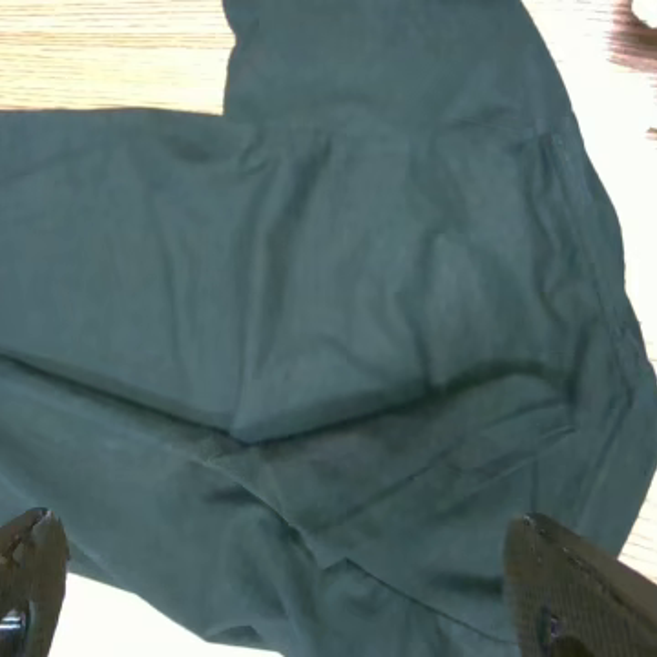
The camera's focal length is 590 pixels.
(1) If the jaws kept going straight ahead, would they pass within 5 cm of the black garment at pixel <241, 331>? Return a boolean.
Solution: False
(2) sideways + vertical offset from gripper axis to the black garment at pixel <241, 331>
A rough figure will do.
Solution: It's 3 cm left and 8 cm down in the gripper's frame.
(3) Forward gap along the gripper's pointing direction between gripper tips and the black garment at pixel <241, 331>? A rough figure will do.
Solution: Something like 25 cm.
